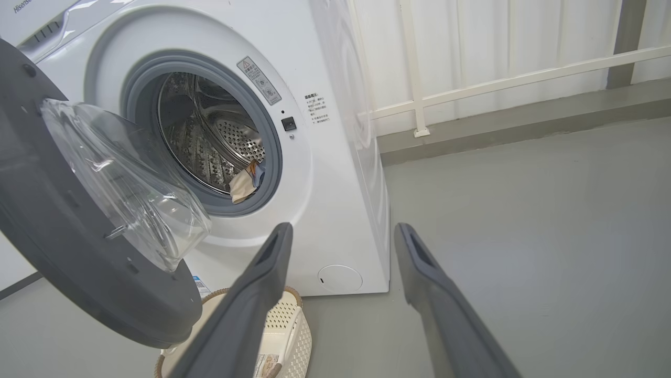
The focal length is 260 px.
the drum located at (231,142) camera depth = 770 mm
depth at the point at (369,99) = 1126 mm
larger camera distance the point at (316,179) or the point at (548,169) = the point at (548,169)
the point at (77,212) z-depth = 201 mm
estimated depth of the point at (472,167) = 978 mm
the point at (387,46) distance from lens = 1025 mm
